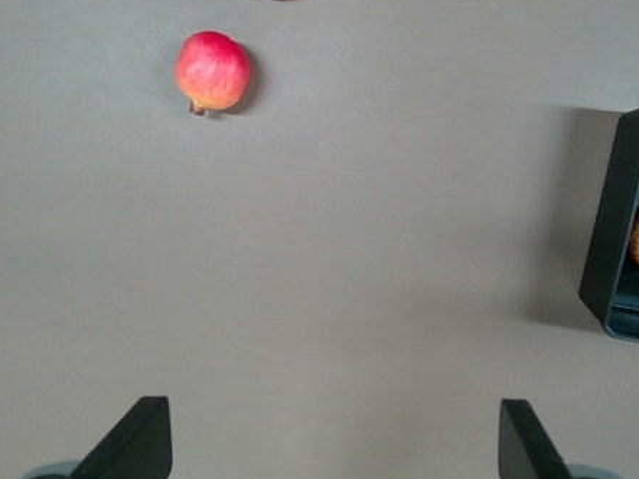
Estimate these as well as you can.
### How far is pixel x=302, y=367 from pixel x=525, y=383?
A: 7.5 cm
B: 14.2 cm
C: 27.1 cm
C: 27.1 cm

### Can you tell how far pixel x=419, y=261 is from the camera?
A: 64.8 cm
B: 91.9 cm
A: 64.8 cm

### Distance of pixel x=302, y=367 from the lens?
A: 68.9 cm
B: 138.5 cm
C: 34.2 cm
A: 68.9 cm

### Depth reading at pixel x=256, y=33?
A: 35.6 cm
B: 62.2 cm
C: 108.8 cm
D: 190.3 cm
B: 62.2 cm

